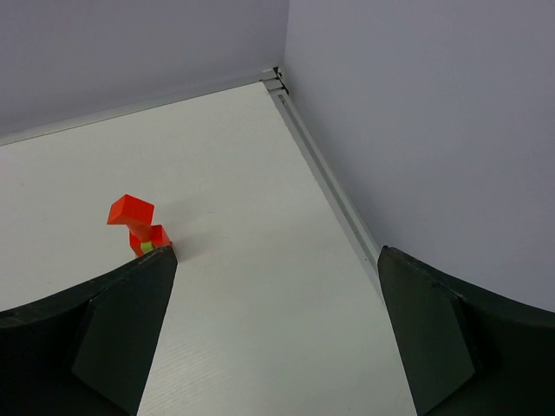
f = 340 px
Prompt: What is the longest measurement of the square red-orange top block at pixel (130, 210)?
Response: I'd say 0.045 m.

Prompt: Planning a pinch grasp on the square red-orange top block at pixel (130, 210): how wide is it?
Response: Close to 0.030 m.

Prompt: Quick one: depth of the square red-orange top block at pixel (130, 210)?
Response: Maybe 0.368 m.

